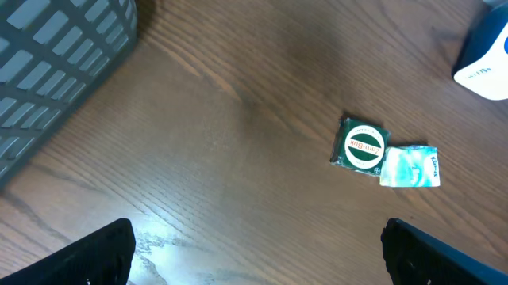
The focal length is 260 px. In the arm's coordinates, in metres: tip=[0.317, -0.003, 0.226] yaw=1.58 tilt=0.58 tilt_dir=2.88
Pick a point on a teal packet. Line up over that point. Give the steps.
Teal packet: at (409, 170)
Spot straight below the gripper: (222, 188)
Error right in the picture ~ 0.239 m
Error up in the picture ~ 0.024 m
Picture right, in the arm's axes = (cos(yaw), sin(yaw)) = (cos(1.58), sin(1.58)) = (-0.009, 1.000)
Picture up, in the arm's axes = (-sin(yaw), cos(yaw)) = (-1.000, -0.009)
Move = error right * picture right + error up * picture up = 0.239 * (-0.009, 1.000) + 0.024 * (-1.000, -0.009) = (-0.026, 0.239) m
New position = tip + move = (0.317, -0.003) + (-0.026, 0.239) = (0.291, 0.236) m
Length of the move = sqrt((-0.026)**2 + 0.239**2) = 0.240 m
Lined up before moving (within 0.02 m)? 0.240 >= 0.02, so no
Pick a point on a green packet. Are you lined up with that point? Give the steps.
Green packet: at (360, 138)
Spot straight below the gripper: (222, 188)
Error right in the picture ~ 0.174 m
Error up in the picture ~ 0.064 m
Picture right, in the arm's axes = (cos(yaw), sin(yaw)) = (cos(1.58), sin(1.58)) = (-0.009, 1.000)
Picture up, in the arm's axes = (-sin(yaw), cos(yaw)) = (-1.000, -0.009)
Move = error right * picture right + error up * picture up = 0.174 * (-0.009, 1.000) + 0.064 * (-1.000, -0.009) = (-0.066, 0.173) m
New position = tip + move = (0.317, -0.003) + (-0.066, 0.173) = (0.251, 0.170) m
Length of the move = sqrt((-0.066)**2 + 0.173**2) = 0.185 m
Lined up (within 0.02 m)? 0.185 >= 0.02, so no
